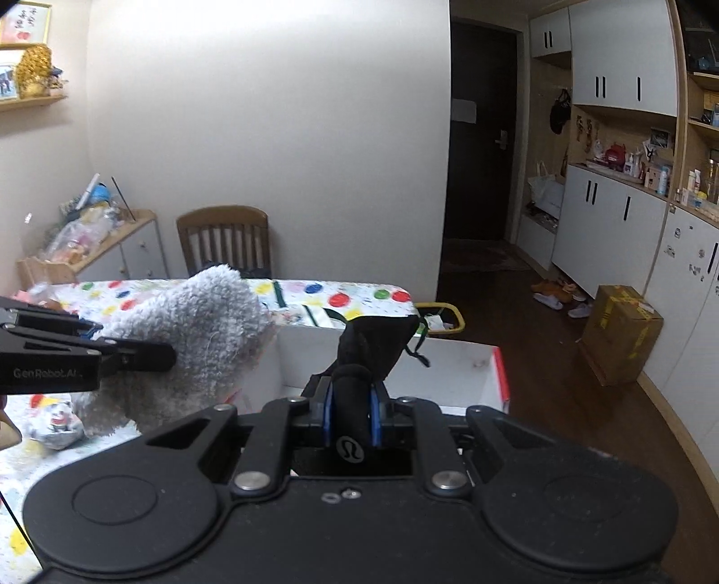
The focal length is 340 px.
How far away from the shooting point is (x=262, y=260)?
50.21 inches

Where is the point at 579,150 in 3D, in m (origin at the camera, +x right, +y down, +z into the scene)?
(1.598, -1.096, 1.763)

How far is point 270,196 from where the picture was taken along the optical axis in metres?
1.247

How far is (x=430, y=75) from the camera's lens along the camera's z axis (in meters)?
1.015

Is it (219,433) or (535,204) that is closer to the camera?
(219,433)

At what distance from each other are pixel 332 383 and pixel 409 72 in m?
1.280

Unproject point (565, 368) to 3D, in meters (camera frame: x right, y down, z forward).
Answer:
(1.097, 0.321, 1.457)

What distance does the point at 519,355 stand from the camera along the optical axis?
1.582 metres

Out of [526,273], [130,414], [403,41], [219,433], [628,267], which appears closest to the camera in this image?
[219,433]

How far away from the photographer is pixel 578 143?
174.5 cm

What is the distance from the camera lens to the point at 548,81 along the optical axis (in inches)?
78.51

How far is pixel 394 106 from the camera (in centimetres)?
108.3

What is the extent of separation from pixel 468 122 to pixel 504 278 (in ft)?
4.384

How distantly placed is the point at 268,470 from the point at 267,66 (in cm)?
134.4

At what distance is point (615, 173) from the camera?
148.7cm

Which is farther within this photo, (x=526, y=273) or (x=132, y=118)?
(x=526, y=273)

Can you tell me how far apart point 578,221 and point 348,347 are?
7.614 feet

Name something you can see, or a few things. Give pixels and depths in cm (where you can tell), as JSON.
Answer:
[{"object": "red box", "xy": [501, 378], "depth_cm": 30.7}, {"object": "crumpled printed wrapper", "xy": [54, 425]}]
